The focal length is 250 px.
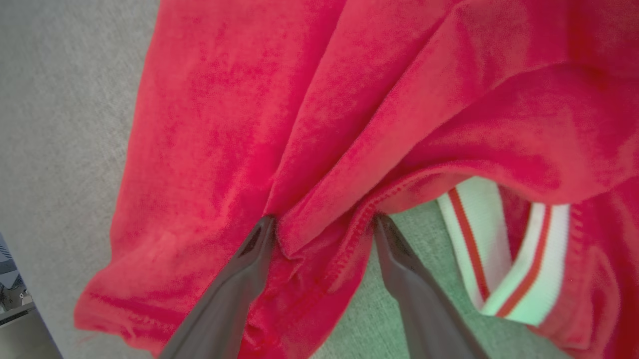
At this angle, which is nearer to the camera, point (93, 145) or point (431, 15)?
point (431, 15)

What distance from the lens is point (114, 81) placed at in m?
0.11

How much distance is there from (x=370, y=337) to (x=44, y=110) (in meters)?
0.18

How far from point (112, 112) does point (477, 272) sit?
6.68 inches

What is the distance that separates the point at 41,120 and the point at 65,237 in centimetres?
5.9

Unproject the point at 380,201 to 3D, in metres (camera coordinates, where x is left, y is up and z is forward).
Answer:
(-0.024, -0.009, 0.095)

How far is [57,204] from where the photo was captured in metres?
0.12

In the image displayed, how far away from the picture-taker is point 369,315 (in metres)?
0.10

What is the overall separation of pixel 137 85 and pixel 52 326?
13.9 cm

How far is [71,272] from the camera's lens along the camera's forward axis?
12.0cm

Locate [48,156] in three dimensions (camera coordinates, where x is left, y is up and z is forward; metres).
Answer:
(0.131, 0.011, 0.114)

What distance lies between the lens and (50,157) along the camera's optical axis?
114 mm

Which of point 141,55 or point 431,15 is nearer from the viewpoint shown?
point 431,15

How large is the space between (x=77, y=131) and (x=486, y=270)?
7.37 inches

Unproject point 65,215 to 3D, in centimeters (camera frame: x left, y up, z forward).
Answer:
(12.5, -1.8, 11.7)

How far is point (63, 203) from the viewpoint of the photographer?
117 mm

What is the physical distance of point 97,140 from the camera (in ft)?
0.37

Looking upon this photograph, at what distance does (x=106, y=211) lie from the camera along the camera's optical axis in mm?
116

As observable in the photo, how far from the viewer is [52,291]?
0.403 ft
